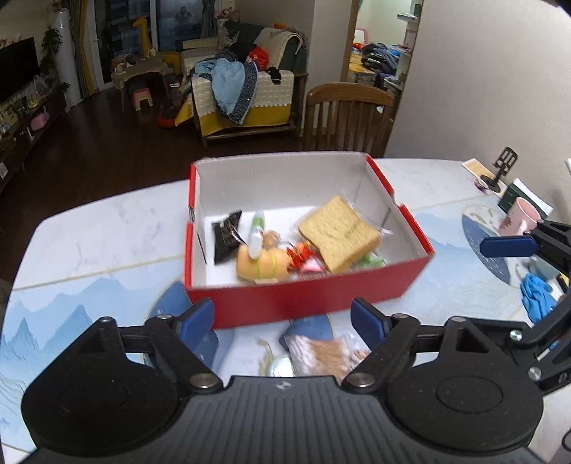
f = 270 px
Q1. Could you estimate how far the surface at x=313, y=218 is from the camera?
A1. 0.388 m.

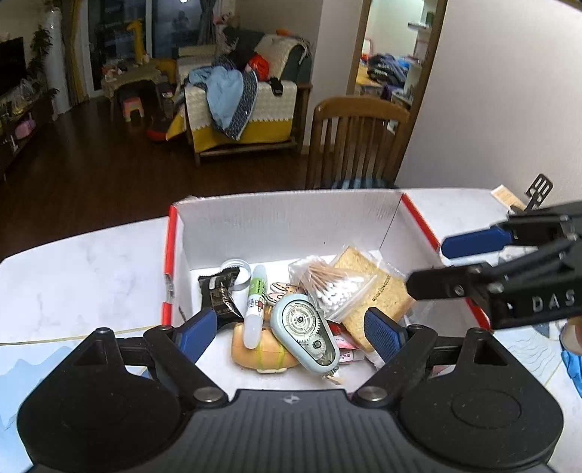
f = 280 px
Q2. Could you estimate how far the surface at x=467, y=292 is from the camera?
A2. 0.119 m.

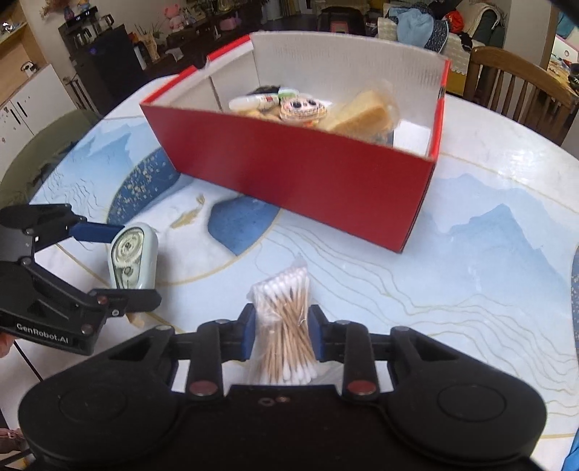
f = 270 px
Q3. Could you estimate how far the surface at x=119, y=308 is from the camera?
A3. 0.148 m.

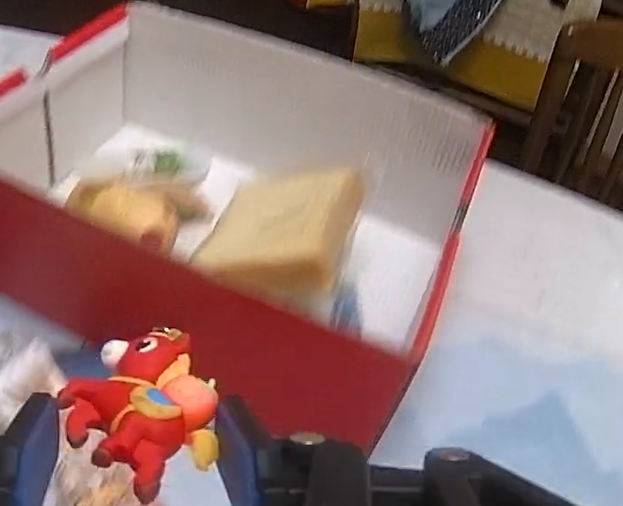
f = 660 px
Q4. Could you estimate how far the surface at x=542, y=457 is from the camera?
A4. 0.378 m.

